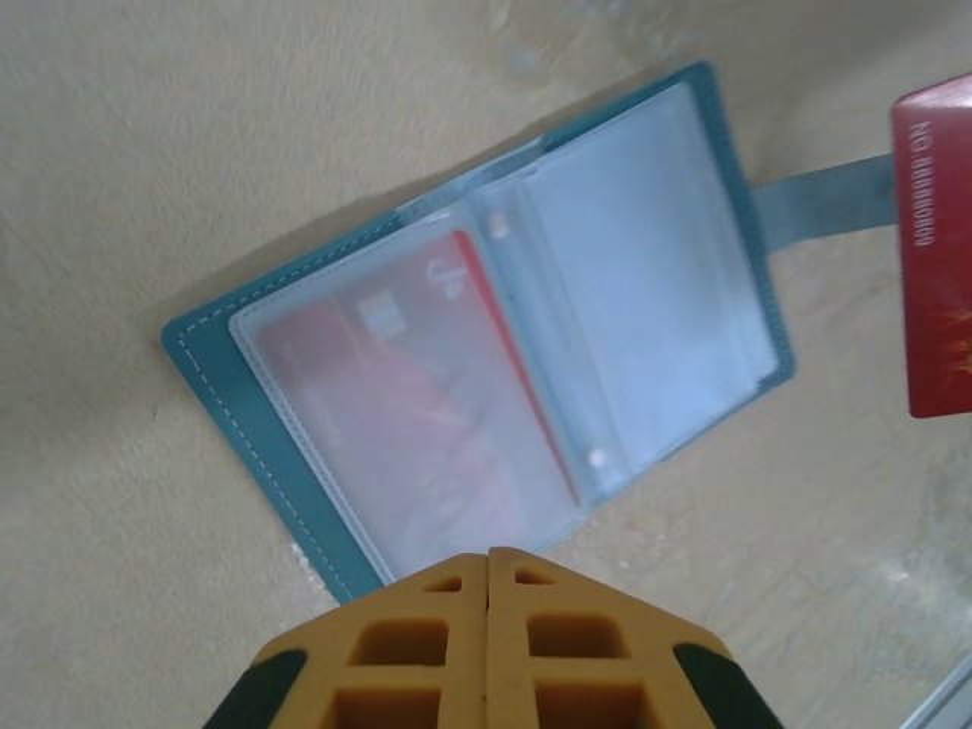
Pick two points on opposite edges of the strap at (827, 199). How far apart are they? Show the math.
True span ≈ 2.0 cm
Edges: (821, 171), (835, 234)
Apparent span = √((835 − 821)² + (234 − 171)²) = 65 px
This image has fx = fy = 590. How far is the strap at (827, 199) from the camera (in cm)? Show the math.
Distance from the camera = focal length × true span ÷ apparent span = 590 × 2.0 ÷ 65 = 18.2 cm
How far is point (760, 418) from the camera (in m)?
0.204
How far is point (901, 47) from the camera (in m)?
0.201
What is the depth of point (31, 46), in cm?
11.0
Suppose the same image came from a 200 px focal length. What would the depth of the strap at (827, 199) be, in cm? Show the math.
Distance from the camera = focal length × true span ÷ apparent span = 200 × 2.0 ÷ 65 = 6.2 cm
